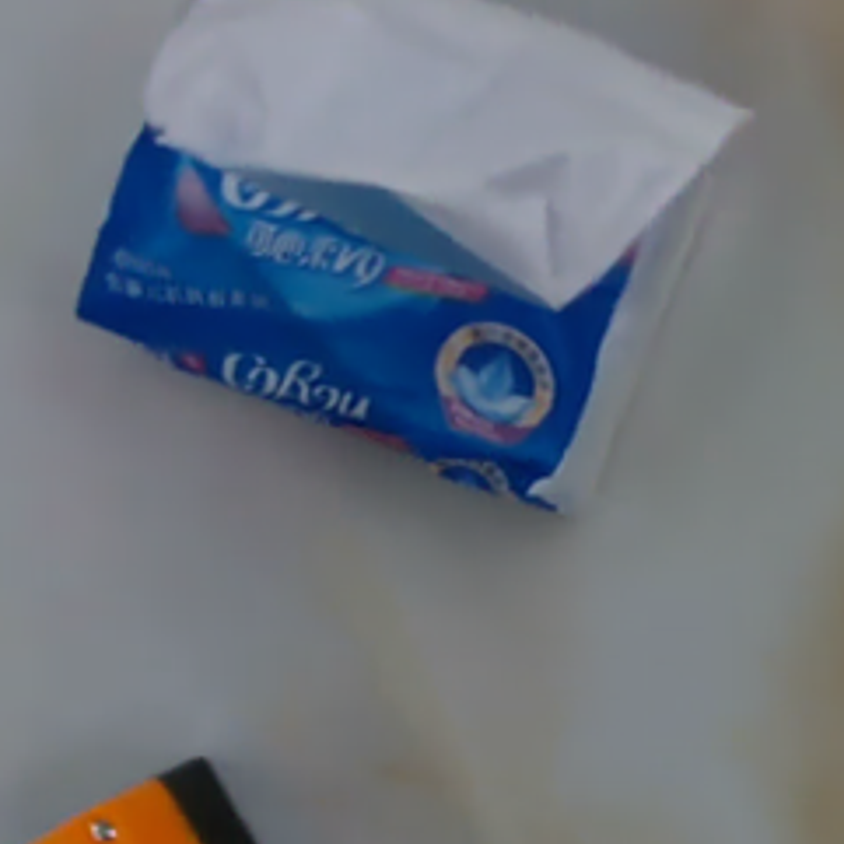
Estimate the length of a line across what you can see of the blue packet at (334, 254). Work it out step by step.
Real size ≈ 13.4 cm
Opposite edges: (121, 183), (639, 356)
Size in pixels = √((639 − 121)² + (356 − 183)²) = 546 px
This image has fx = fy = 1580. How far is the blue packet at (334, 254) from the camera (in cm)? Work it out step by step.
Depth = focal length × real size / size in pixels = 1580 × 13.4 / 546 = 38.8 cm
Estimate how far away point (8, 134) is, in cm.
44.7
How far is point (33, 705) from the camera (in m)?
0.466
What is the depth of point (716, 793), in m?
0.427
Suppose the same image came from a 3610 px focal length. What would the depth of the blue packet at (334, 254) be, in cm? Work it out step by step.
Depth = focal length × real size / size in pixels = 3610 × 13.4 / 546 = 88.6 cm
